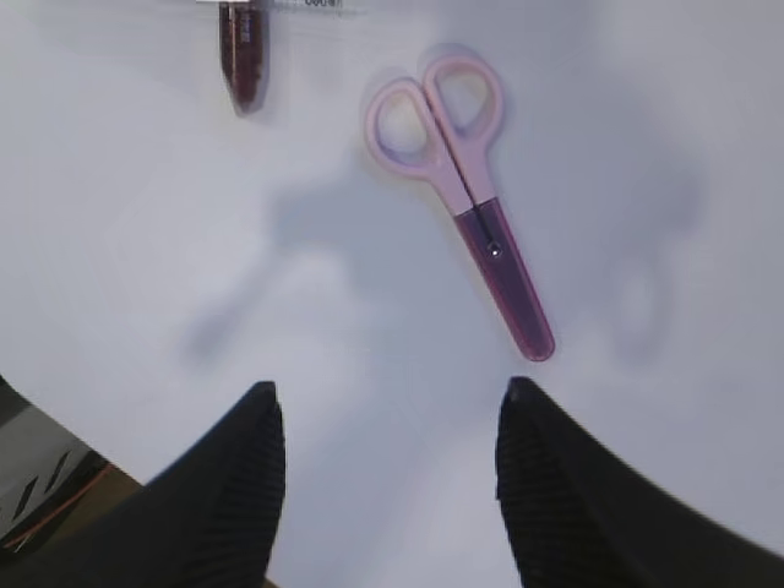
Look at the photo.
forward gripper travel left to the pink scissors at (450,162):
0.12 metres.
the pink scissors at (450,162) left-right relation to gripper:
Right.
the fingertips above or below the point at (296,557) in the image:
Above.
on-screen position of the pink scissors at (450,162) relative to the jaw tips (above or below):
Above.
